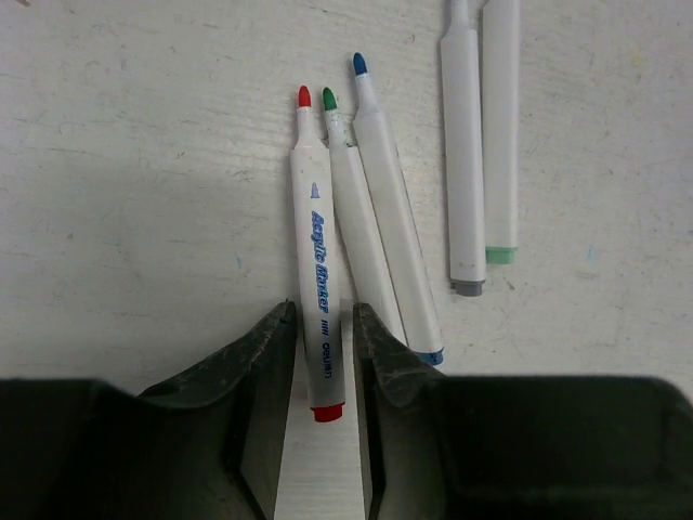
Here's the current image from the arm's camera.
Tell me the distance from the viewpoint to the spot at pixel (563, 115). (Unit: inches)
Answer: 6.5 inches
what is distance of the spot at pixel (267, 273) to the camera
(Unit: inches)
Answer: 5.8 inches
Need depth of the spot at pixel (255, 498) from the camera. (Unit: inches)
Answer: 3.3 inches
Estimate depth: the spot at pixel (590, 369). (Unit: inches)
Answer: 7.4 inches
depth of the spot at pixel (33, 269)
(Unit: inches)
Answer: 5.2 inches
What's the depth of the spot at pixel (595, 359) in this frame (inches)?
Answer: 7.4 inches
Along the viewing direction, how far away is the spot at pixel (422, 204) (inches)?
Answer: 6.2 inches
